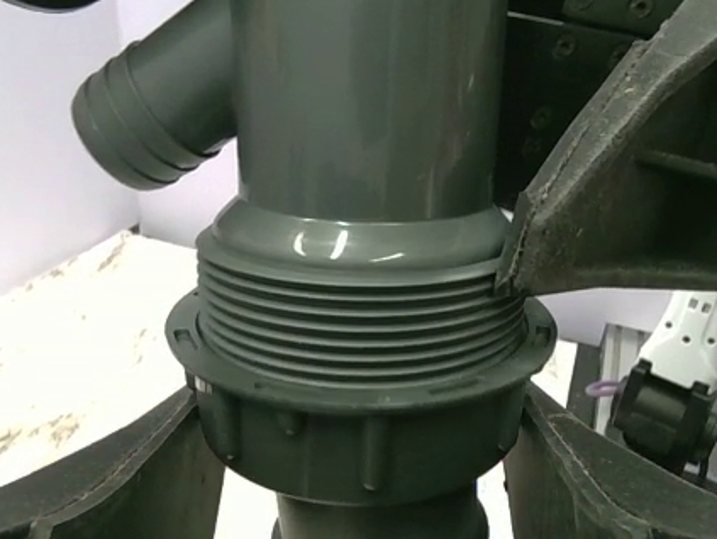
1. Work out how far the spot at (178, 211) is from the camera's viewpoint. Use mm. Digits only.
1079
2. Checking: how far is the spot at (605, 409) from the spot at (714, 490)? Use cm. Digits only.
14.2
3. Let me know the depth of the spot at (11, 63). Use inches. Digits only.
32.4
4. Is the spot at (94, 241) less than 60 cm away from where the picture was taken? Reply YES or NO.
NO
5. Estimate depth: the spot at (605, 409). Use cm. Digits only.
73.2
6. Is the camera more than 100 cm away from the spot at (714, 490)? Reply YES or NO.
NO
